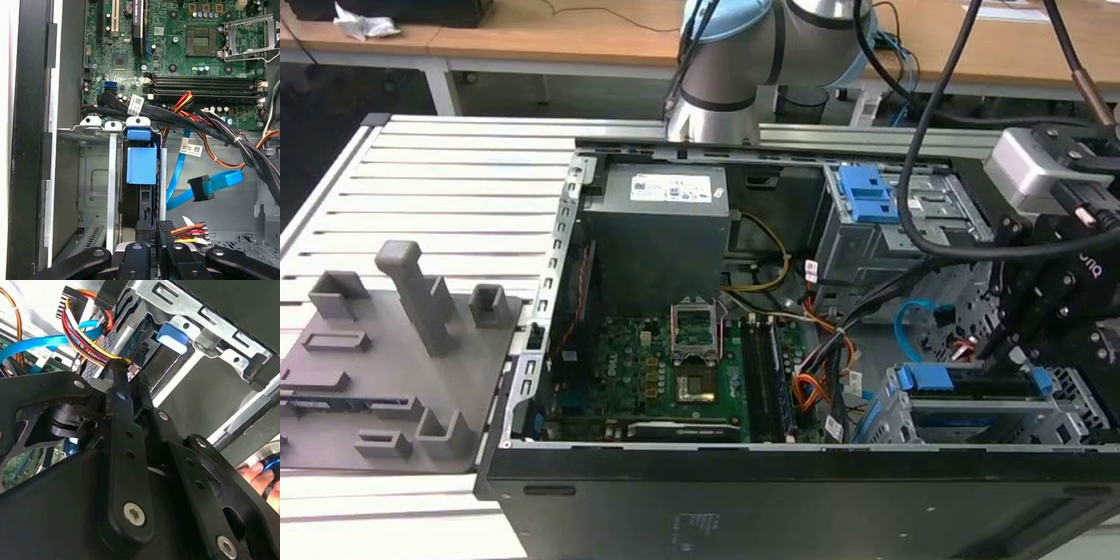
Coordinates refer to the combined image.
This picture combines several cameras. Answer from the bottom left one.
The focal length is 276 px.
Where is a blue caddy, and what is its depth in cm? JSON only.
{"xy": [172, 337], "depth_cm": 14.0}
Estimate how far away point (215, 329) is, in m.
0.130
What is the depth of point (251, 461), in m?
0.405
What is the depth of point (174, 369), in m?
0.160
